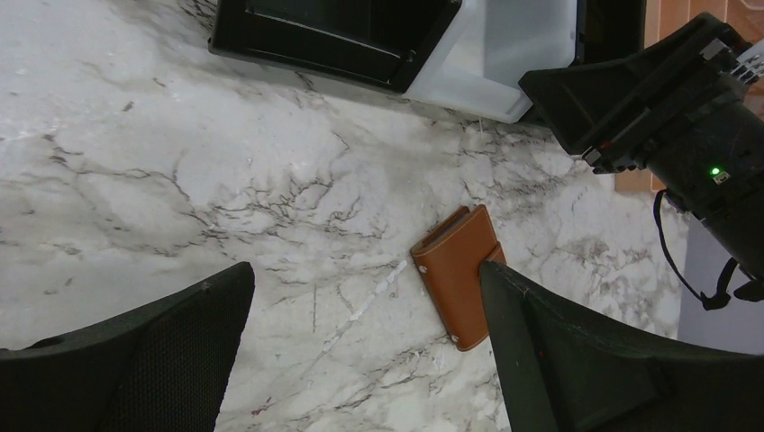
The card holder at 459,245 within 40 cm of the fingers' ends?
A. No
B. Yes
B. Yes
